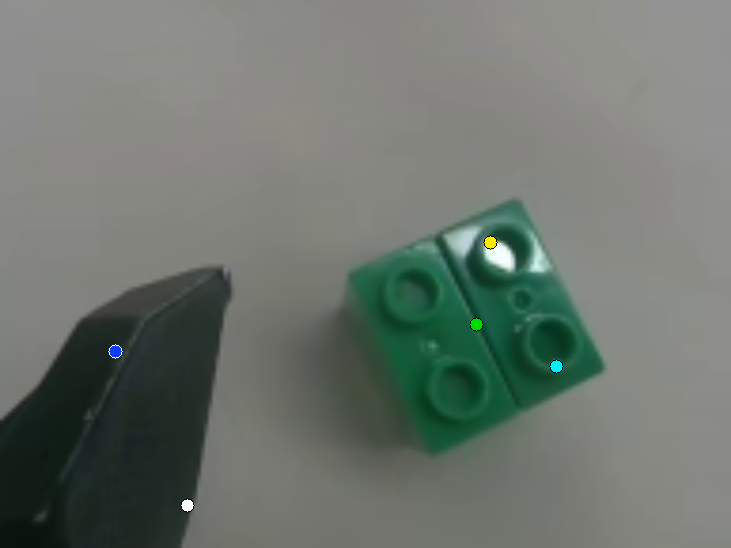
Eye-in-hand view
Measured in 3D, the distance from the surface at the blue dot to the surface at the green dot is 7.7 centimetres.
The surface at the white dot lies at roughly 8.6 centimetres from the camera.
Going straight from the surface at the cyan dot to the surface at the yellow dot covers 2.5 centimetres.
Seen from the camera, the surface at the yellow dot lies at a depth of 13.8 centimetres.
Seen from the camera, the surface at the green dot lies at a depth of 13.5 centimetres.
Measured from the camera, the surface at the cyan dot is 13.0 centimetres away.
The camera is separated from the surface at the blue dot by 7.1 centimetres.
